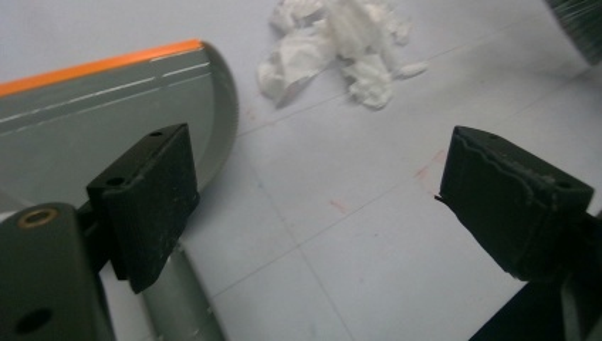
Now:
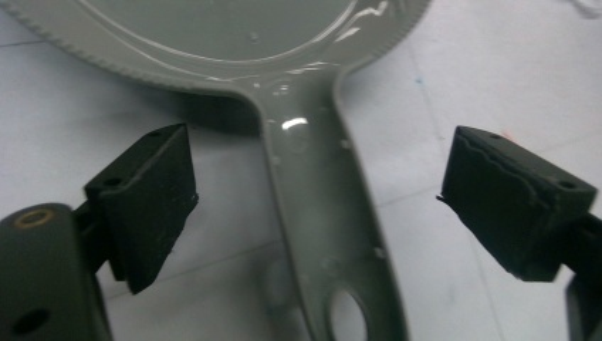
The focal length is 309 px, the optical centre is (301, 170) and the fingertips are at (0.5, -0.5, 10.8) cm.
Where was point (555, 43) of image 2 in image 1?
[356, 132]
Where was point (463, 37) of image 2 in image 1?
[288, 148]
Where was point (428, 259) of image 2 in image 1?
[288, 307]
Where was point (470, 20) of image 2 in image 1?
[291, 135]
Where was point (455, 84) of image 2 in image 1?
[287, 180]
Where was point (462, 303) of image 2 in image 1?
[323, 335]
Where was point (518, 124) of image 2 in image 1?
[342, 193]
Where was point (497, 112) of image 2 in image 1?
[323, 190]
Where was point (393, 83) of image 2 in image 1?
[242, 191]
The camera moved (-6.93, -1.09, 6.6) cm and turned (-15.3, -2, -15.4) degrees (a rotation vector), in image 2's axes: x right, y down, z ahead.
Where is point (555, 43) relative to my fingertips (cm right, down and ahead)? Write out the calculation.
In image 1: (356, 132)
Lens distortion: small
Corrected for the turn = (356, 132) rotated by (15.3, 2, 15.4) degrees = (391, 63)
Shift in x = 391 - 555 = -164 px
Pixels from centre = 391 - 301 = 90 px
Depth = (focal length * move right - pixels from centre * move ahead) / shift = (309 * (-6.93) - 90 * 6.6) / (-164) = (-2141.37 - 594) / (-164) = -2735.37 / (-164) = 16.7 cm
Right of the camera ≈ 13.9 cm
Down from the camera ≈ -6.9 cm
Offset = (right, down, depth) - fingertips = (13.9, -6.9, 16.7) - (0.5, -0.5, 10.8) = (13.4, -6.4, 5.9) cm
Would the fingertips close on that exact spot? no
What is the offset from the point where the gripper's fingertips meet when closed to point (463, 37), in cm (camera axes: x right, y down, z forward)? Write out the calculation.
In image 1: (288, 148)
Lens distortion: small
Corrected for the turn = (288, 148) rotated by (15.3, 2, 15.4) degrees = (316, 61)
Shift in x = 316 - 463 = -147 px
Pixels from centre = 316 - 301 = 15 px
Depth = (focal length * move right - pixels from centre * move ahead) / shift = (309 * (-6.93) - 15 * 6.6) / (-147) = (-2141.37 - 99) / (-147) = -2240.37 / (-147) = 15.2 cm
Right of the camera = (x - centre x) * depth / focal length = (463 - 301) * 15.2 / 309 = 8.0 cm
Down from the camera = (y - centre y) * depth / focal length = (37 - 170) * 15.2 / 309 = -6.5 cm
Offset = (right, down, depth) - fingertips = (8.0, -6.5, 15.2) - (0.5, -0.5, 10.8) = (7.5, -6.0, 4.4) cm
Would the fingertips close on that exact spot? no
